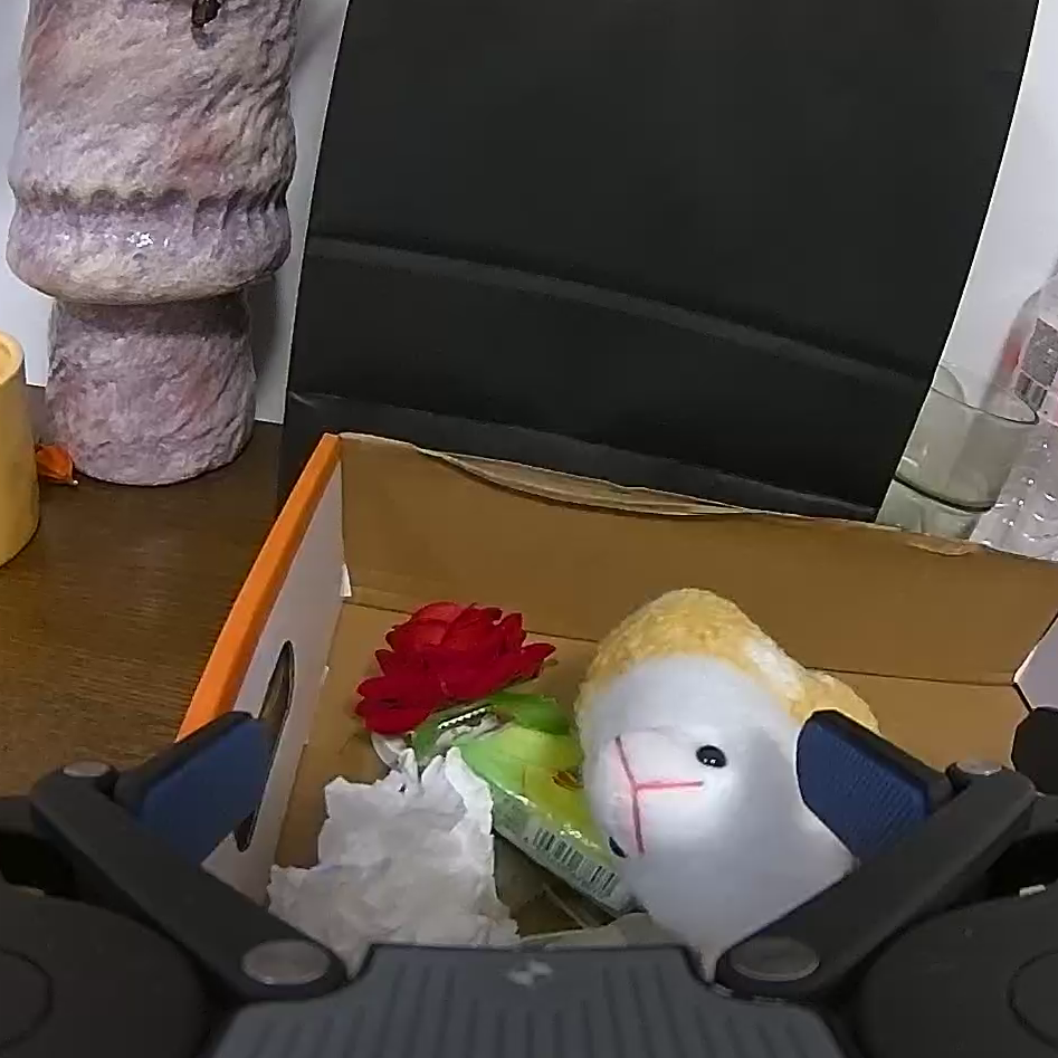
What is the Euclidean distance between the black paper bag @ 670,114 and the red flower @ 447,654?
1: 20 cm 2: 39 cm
1

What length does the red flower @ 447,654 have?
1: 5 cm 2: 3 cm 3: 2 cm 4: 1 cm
1

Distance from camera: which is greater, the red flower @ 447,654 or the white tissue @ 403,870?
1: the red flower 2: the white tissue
1

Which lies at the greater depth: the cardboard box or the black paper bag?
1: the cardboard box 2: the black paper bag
1

